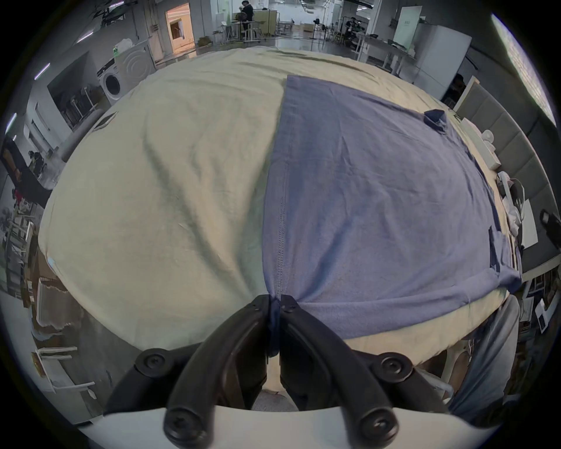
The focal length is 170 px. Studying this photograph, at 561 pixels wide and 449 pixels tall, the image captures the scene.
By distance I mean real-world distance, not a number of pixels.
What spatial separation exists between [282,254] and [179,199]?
0.125m

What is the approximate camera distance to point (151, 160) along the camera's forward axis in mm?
183

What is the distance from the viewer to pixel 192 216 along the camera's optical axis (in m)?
0.152

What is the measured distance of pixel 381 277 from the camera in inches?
5.97

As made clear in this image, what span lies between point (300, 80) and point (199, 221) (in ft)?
1.241

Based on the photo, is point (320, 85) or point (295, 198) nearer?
point (295, 198)

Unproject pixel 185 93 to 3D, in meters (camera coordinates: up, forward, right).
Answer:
(0.307, 0.265, -0.221)

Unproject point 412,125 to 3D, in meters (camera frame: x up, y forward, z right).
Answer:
(0.233, 0.260, 0.308)

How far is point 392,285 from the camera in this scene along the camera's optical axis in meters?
0.150

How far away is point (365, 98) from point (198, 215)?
41.8 centimetres

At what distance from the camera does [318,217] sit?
0.164 m

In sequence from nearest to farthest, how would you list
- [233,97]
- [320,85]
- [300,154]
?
[300,154], [233,97], [320,85]

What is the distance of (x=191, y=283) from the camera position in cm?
13.3

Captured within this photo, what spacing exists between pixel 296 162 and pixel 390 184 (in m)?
0.126

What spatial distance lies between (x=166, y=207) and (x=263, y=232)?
0.371 feet

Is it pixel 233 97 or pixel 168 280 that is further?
pixel 233 97

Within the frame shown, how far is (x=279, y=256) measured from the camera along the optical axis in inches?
5.86

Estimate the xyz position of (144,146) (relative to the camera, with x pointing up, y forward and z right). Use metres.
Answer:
(0.132, 0.195, -0.228)

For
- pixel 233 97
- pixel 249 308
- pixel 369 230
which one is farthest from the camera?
pixel 233 97

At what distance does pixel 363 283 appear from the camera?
149 mm

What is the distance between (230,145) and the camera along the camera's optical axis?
0.623 ft

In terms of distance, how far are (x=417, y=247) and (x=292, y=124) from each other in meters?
0.238
